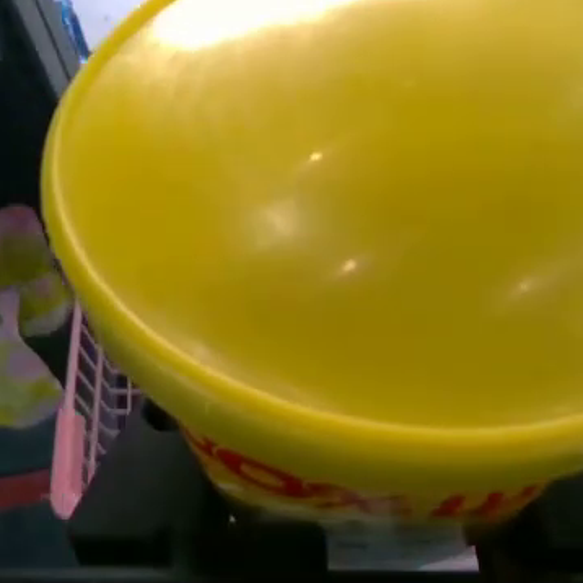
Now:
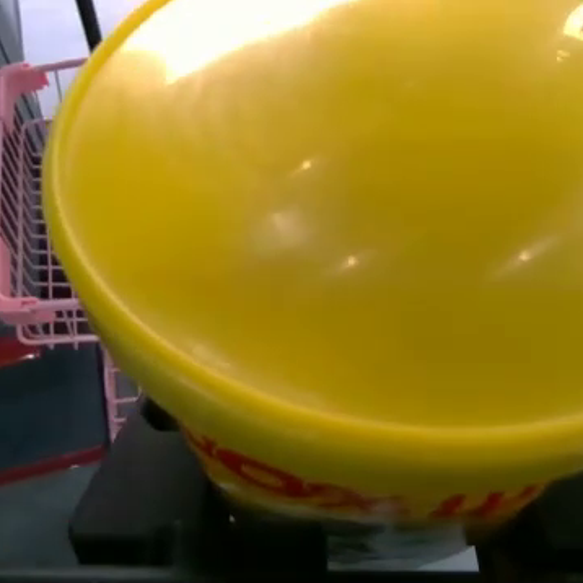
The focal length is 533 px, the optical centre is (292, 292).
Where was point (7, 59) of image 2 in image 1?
hidden
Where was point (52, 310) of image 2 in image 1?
hidden
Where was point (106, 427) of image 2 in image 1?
hidden
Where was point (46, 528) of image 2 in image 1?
out of view
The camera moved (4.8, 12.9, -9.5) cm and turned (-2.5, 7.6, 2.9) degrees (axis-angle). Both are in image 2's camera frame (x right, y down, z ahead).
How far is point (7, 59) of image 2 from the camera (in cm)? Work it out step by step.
Same point in image 1: hidden, so can't triangulate
Depth by eye ≈ 66.9 cm
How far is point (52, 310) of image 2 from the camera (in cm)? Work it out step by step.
Same point in image 1: hidden, so can't triangulate
Depth by eye ≈ 45.2 cm
